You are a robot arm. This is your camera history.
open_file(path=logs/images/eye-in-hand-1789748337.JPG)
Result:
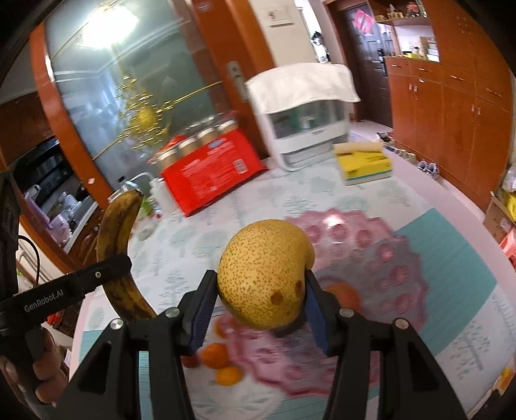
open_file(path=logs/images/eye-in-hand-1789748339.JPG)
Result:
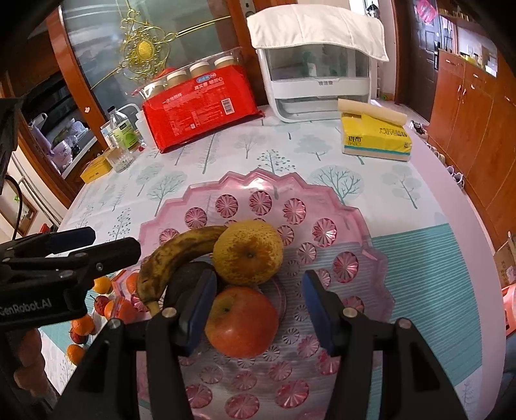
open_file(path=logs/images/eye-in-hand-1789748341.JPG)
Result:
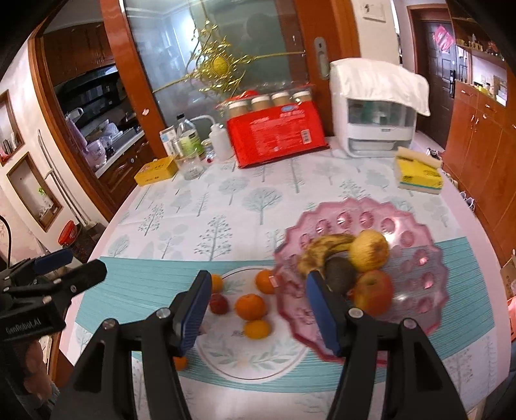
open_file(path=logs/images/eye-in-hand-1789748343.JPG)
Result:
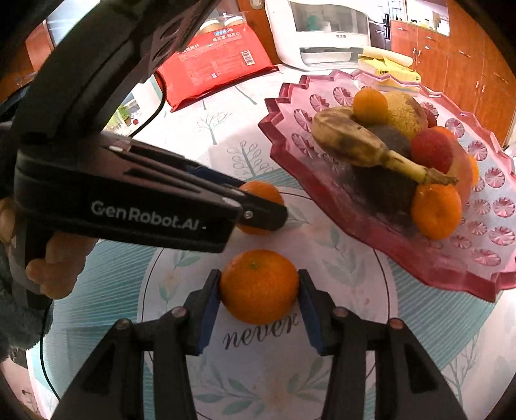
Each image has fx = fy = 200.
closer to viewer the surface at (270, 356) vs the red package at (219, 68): surface at (270, 356)
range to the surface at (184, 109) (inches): 14.9
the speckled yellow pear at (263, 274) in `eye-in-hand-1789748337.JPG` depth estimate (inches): 3.8
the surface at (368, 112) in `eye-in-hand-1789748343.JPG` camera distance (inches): 4.9
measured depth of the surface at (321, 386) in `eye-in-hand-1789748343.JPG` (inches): 3.4
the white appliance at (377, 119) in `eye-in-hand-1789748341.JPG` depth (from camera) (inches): 16.9
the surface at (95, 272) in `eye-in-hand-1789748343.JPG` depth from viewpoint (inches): 6.7
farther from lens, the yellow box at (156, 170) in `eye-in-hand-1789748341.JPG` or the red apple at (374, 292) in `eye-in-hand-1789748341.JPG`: yellow box
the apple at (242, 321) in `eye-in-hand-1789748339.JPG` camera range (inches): 5.7
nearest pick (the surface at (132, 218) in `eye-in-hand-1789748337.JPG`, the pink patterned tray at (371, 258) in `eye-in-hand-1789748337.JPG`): surface at (132, 218) in `eye-in-hand-1789748337.JPG`
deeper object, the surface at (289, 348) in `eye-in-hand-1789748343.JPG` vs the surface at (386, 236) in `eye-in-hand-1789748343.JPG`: surface at (289, 348) in `eye-in-hand-1789748343.JPG`
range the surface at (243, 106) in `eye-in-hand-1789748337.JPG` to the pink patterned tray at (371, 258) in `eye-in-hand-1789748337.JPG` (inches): 24.0
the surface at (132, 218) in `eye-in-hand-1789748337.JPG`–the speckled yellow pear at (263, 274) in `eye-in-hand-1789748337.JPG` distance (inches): 5.1
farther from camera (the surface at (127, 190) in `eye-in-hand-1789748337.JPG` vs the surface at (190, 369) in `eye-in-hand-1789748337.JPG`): surface at (127, 190) in `eye-in-hand-1789748337.JPG`
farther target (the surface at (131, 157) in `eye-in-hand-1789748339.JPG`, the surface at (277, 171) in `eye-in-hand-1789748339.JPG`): surface at (131, 157) in `eye-in-hand-1789748339.JPG`
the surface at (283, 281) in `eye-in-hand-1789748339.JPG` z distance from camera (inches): 8.3
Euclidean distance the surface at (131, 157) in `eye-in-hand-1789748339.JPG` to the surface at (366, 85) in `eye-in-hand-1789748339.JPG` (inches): 27.7
